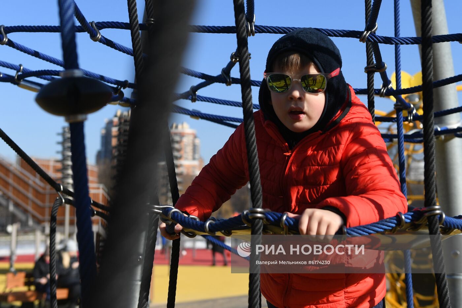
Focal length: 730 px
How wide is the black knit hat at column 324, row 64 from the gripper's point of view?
0.6 ft
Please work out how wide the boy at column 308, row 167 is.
1.6 ft
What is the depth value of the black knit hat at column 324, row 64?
5.6 ft
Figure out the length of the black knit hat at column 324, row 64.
0.8 ft
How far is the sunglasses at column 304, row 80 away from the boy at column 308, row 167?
0.7 ft
